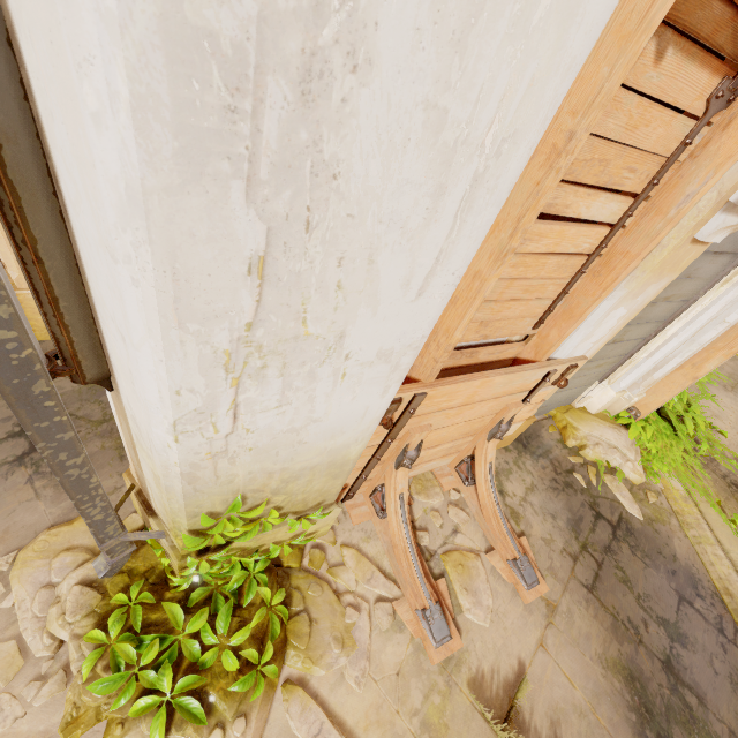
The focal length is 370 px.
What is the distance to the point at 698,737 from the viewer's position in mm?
2941

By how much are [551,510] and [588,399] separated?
1768 millimetres

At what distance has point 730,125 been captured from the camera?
1.83m

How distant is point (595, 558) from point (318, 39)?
4.65 metres

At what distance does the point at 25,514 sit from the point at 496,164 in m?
3.56

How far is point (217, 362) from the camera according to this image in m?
1.12

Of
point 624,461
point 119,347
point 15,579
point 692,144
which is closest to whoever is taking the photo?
point 119,347

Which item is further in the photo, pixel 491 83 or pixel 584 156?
pixel 584 156

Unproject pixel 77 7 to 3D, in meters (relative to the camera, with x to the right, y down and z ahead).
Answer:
(-0.42, -0.52, 0.53)

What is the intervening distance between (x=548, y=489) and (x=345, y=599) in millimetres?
2610

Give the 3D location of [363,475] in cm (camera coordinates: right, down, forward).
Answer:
(-4, 87, 300)

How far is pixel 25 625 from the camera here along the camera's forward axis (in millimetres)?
2221

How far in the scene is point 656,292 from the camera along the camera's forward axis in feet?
9.12

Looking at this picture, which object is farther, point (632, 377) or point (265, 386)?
point (632, 377)

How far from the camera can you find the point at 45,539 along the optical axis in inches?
98.7

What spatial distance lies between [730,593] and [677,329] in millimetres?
2856

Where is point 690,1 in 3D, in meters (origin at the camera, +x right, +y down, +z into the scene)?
(1.17, -1.34, 1.34)

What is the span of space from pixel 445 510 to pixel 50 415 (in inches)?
127

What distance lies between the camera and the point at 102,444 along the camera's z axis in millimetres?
3062

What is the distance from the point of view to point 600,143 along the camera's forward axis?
5.49 ft

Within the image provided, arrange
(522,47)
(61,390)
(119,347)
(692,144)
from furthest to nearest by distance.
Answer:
1. (61,390)
2. (692,144)
3. (119,347)
4. (522,47)

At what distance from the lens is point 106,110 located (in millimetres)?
616

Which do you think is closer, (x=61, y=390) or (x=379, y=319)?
(x=379, y=319)
